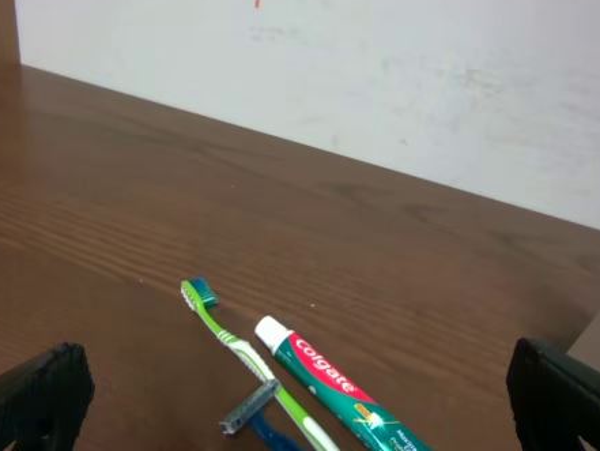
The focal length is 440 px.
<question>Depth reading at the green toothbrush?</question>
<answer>13.0 inches</answer>
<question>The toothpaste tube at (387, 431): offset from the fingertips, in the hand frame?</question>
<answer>right: 2.3 inches; down: 6.3 inches; forward: 4.1 inches</answer>
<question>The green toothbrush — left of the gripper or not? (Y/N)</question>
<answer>Y</answer>
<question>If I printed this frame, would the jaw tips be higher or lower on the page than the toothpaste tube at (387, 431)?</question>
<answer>higher</answer>
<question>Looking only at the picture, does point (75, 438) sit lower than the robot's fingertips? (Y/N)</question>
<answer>Y</answer>
